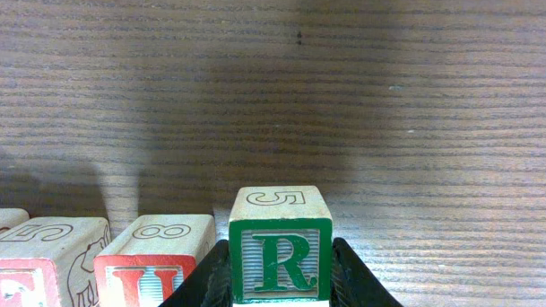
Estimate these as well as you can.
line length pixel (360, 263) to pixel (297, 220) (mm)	20
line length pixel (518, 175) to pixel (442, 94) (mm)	46
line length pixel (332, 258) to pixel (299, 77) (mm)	61
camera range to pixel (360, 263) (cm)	8
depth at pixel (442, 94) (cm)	11
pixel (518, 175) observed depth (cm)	11
